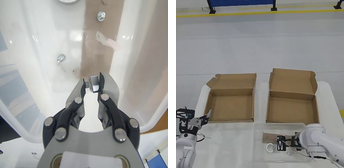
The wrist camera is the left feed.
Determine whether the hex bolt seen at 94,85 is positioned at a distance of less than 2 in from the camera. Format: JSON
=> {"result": false}
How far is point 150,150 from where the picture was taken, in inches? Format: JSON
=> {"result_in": 124.9}
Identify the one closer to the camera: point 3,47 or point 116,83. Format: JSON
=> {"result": "point 3,47"}
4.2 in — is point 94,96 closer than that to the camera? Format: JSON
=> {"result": false}
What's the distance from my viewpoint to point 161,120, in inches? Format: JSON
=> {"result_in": 9.5}
